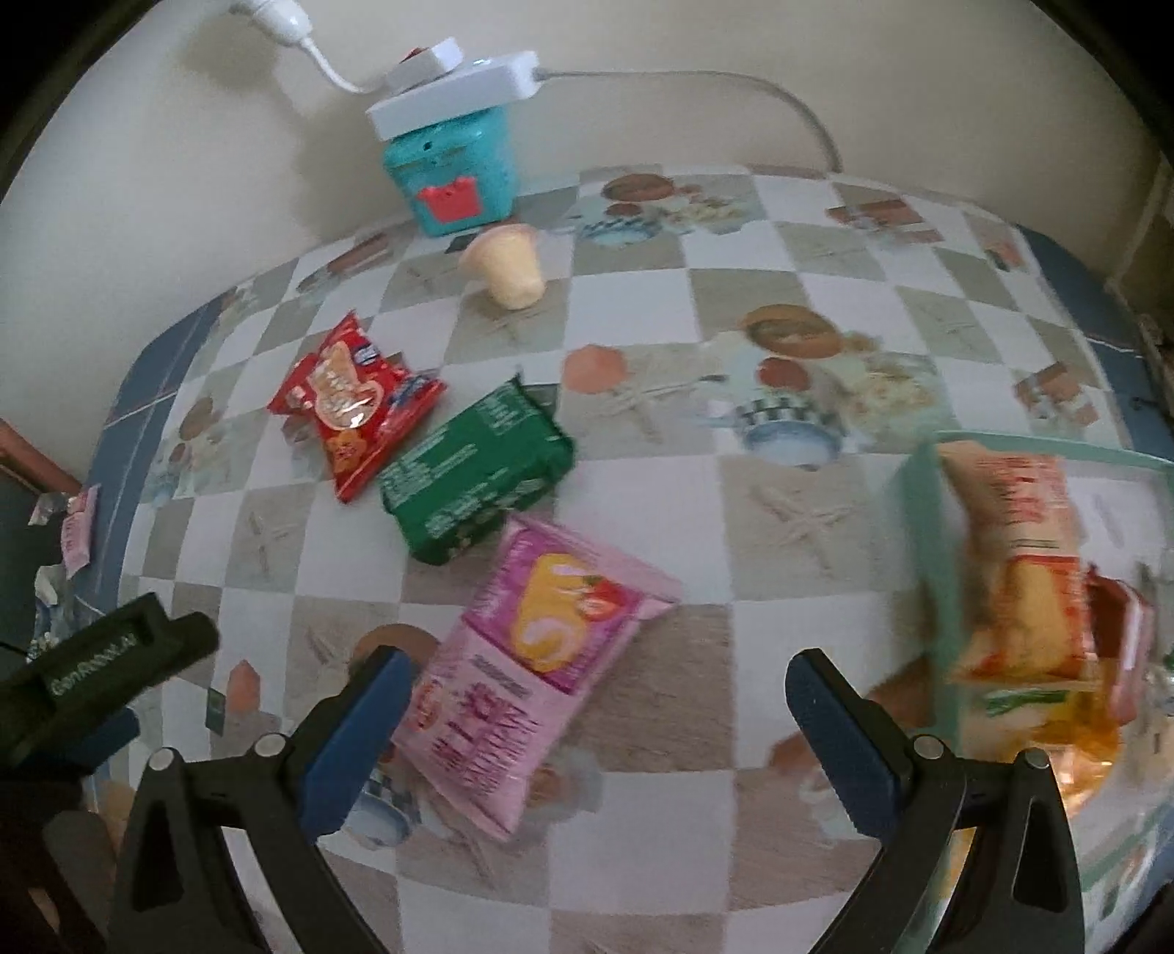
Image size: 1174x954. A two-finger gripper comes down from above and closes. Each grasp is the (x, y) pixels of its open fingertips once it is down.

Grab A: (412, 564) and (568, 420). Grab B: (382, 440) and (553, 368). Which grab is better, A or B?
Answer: A

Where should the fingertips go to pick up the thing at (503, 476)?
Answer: [[400, 547], [569, 423]]

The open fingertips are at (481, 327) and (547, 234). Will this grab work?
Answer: Yes

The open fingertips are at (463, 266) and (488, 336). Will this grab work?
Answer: No

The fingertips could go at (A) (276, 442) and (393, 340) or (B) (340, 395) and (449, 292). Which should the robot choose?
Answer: A

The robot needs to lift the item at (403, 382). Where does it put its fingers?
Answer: [[298, 459], [417, 346]]

